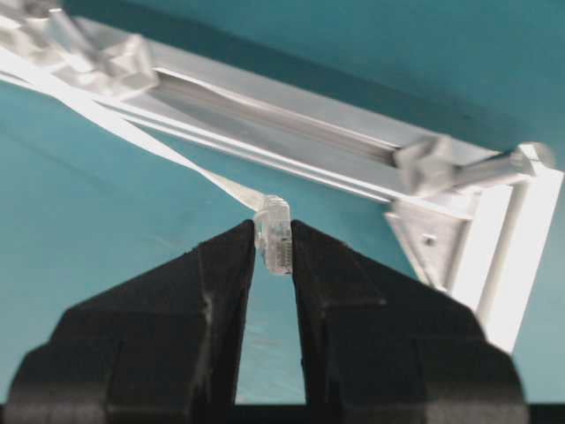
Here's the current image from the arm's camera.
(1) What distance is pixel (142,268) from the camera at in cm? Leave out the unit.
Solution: 25.2
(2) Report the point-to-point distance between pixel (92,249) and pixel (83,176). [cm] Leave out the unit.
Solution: 3.3
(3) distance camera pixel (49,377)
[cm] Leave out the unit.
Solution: 7.7
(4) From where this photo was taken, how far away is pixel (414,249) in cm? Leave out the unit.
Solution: 24.4
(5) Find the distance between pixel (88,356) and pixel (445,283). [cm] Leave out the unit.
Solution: 18.7
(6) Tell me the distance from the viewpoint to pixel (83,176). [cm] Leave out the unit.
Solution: 25.4
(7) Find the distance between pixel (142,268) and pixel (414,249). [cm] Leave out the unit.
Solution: 11.8
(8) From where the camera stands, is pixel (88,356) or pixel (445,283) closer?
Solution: pixel (88,356)
